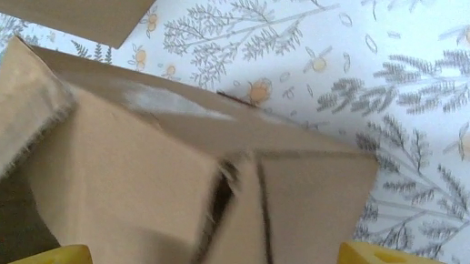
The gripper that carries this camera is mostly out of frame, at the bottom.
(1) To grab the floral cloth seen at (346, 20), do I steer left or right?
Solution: right
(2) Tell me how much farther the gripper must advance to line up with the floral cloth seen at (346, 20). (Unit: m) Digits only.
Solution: 0.174
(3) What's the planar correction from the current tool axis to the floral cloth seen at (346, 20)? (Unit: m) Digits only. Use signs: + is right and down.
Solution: 0.091, -0.035
